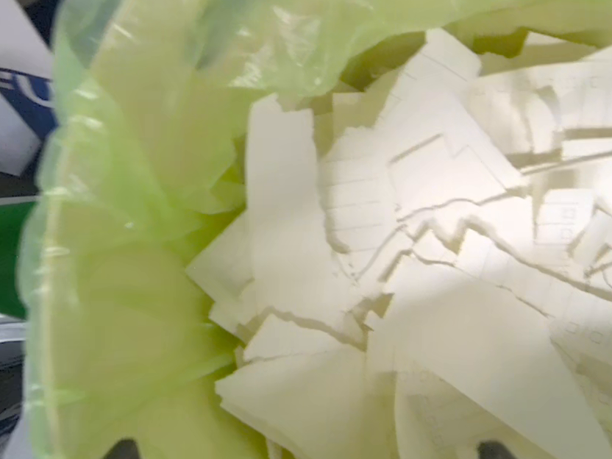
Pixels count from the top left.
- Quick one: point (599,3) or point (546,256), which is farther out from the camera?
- Point (546,256)
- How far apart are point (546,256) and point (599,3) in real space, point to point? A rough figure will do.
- Around 9 centimeters
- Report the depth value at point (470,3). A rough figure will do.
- Around 17 centimeters
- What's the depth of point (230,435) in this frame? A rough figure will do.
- Around 19 centimeters
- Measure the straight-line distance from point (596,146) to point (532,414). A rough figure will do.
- Around 10 centimeters
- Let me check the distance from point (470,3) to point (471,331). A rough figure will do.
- Around 12 centimeters
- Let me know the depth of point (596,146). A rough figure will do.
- Around 20 centimeters
